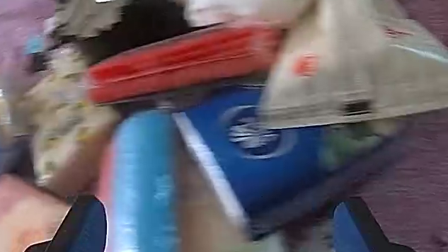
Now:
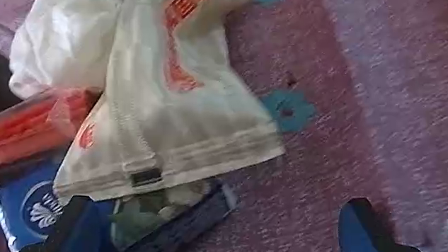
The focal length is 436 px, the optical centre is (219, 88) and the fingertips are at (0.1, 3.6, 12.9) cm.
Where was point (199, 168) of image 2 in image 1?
[405, 104]
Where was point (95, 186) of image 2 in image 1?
[307, 112]
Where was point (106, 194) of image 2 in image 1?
[316, 120]
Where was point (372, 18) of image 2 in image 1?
out of view
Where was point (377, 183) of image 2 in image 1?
out of view
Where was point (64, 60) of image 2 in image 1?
out of view
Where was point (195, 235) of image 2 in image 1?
[379, 166]
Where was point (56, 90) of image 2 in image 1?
[248, 20]
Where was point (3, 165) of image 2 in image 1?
[186, 86]
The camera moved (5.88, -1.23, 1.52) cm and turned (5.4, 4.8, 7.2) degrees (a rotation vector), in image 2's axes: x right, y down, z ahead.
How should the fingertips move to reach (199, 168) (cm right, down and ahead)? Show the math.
Same point in image 1: (405, 104)
Lens distortion: too large to triangulate
Depth by eye ≈ 12.7 cm
Right of the camera = (x − centre x) × depth ÷ focal length = (199 − 219) × 12.7 ÷ 436 = -0.6 cm
Down from the camera = (y − centre y) × depth ÷ focal length = (168 − 88) × 12.7 ÷ 436 = 2.3 cm
From the fingertips = (right, down, depth) − fingertips = (-0.6, 2.3, 12.7) − (0.1, 3.6, 12.9) = (-0.7, -1.3, -0.2) cm
Is that point where the fingertips would close? maybe
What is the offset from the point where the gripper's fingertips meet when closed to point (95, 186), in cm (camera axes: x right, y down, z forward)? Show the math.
Same point in image 1: (307, 112)
Lens distortion: small
Corrected for the turn = (307, 112) rotated by (-5.4, -4.8, -7.2) degrees = (275, 144)
Disparity in x = 275 − 95 = 180 px
Pixels from centre = 275 − 219 = 56 px
Depth = (focal length × move right − pixels from centre × move ahead) ÷ disparity = (436 × 5.88 − 56 × 1.52) ÷ 180 = (2563.68 − 85.12) ÷ 180 = 2478.56 ÷ 180 = 13.8 cm
Right of the camera ≈ -4.1 cm
Down from the camera ≈ 3.2 cm
From the fingertips = (right, down, depth) − fingertips = (-4.1, 3.2, 13.8) − (0.1, 3.6, 12.9) = (-4.2, -0.4, 0.9) cm
Is that point where the fingertips would close? maybe
